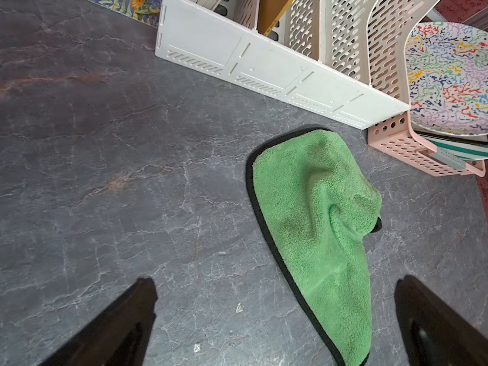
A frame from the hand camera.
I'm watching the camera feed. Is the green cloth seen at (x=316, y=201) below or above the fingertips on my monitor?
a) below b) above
b

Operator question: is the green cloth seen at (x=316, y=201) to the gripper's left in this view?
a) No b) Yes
a

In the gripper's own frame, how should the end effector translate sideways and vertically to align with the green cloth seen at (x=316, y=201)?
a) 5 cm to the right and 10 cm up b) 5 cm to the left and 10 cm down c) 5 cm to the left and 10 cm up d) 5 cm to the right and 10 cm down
d

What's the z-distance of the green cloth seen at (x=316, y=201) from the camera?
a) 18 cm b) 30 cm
b

